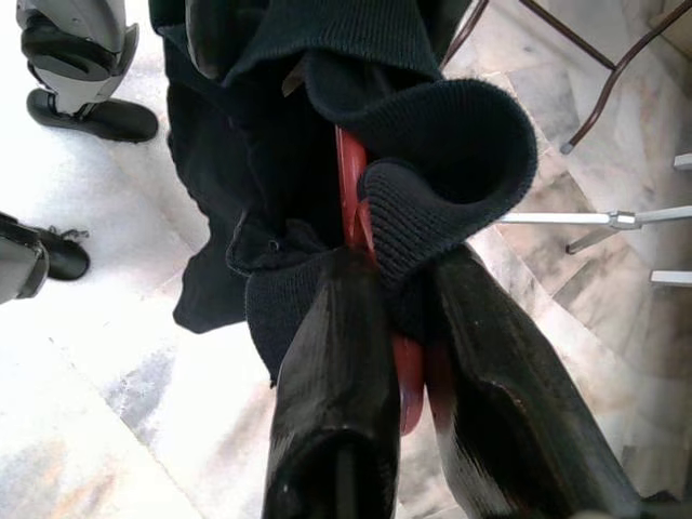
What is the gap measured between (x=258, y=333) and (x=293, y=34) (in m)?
0.076

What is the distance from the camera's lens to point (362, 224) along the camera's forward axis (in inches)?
3.33

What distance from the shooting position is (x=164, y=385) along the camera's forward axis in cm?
76.3

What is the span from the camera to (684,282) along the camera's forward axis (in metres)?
1.184

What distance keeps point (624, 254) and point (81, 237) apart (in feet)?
4.381

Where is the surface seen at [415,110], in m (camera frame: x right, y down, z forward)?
(0.013, -0.026, 0.078)

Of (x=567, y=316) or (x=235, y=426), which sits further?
(x=567, y=316)

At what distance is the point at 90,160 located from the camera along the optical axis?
0.705 m

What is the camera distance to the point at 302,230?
128mm

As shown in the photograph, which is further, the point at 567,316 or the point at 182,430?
the point at 567,316

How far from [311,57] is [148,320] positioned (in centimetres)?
74.3

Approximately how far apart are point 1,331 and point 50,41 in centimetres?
48.0

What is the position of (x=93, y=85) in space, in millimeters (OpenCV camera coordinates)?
(-278, -187, 479)

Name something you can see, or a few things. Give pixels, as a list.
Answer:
- red hanger (368,233)

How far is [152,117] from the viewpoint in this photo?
2.402 feet

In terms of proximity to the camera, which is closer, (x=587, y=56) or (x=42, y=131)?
(x=42, y=131)

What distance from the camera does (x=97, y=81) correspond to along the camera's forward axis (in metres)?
0.462

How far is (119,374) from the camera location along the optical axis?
724mm
